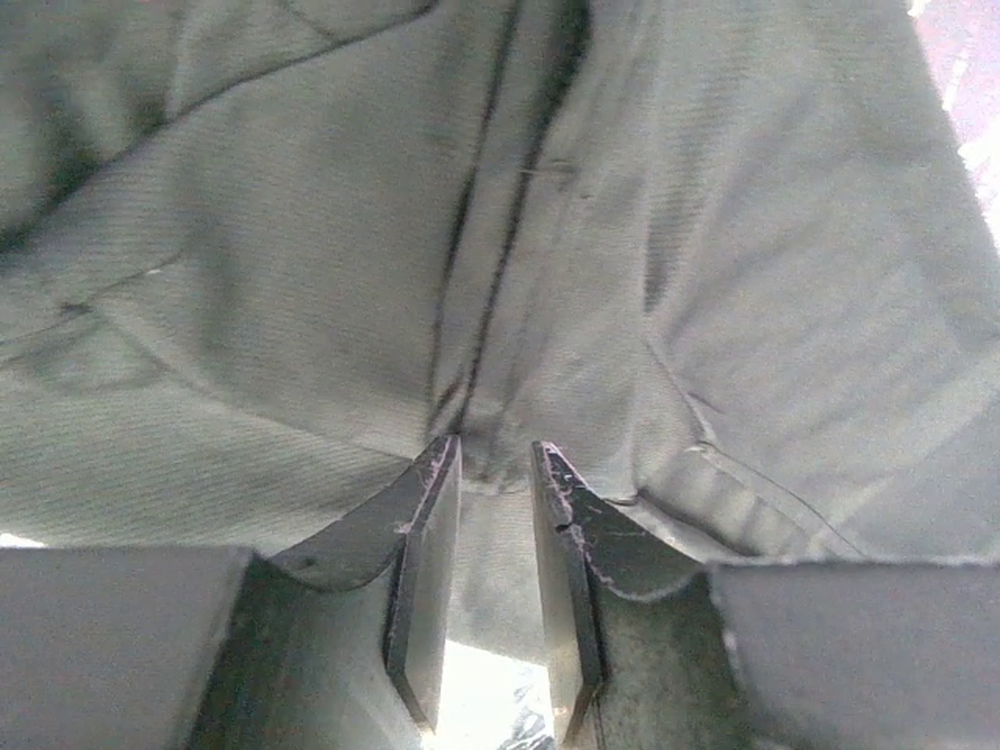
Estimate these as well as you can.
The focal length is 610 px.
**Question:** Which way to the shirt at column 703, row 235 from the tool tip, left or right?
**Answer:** Right.

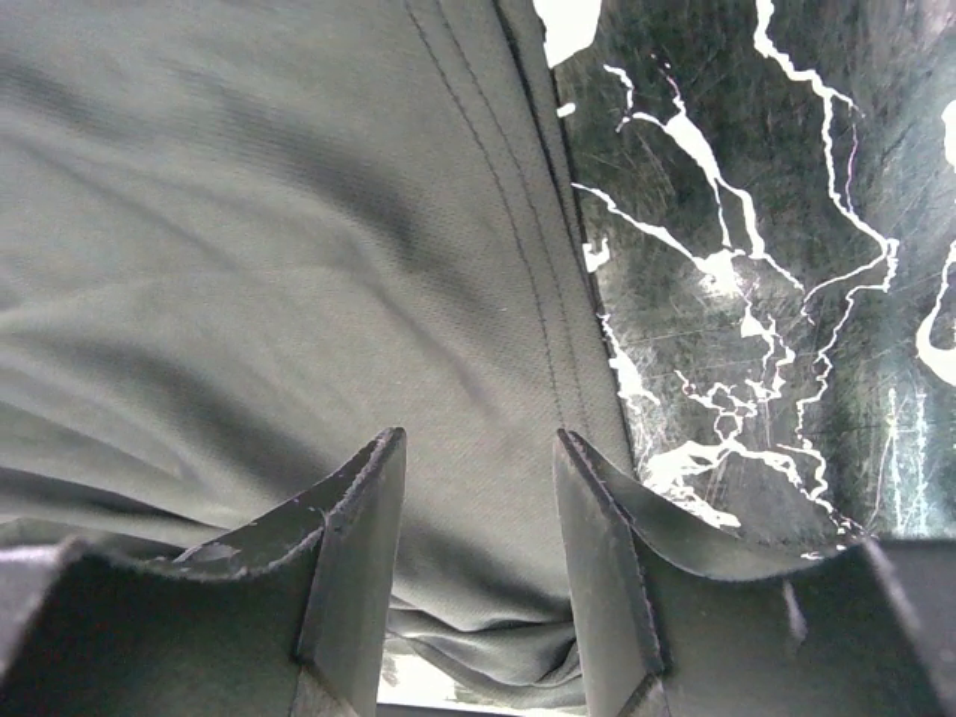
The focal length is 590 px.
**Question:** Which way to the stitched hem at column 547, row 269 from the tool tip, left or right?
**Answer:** Right.

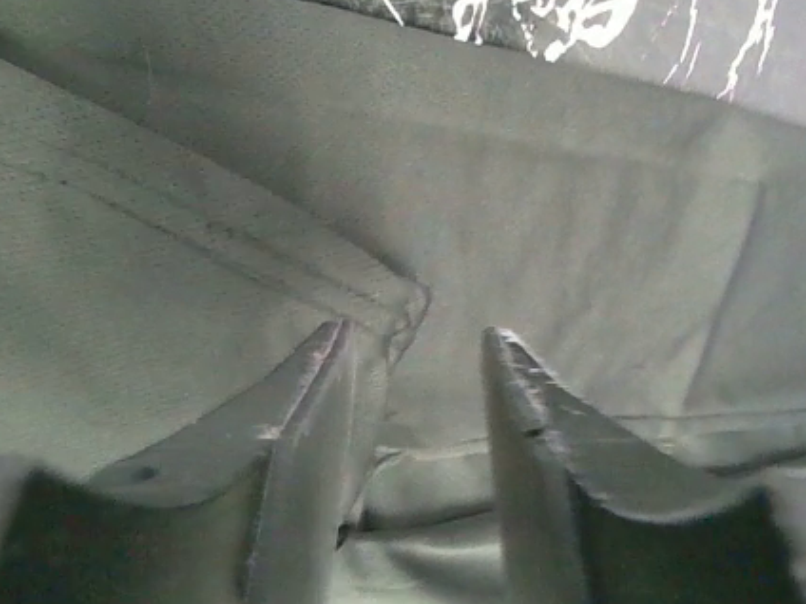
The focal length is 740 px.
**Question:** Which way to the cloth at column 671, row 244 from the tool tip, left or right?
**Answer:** Right.

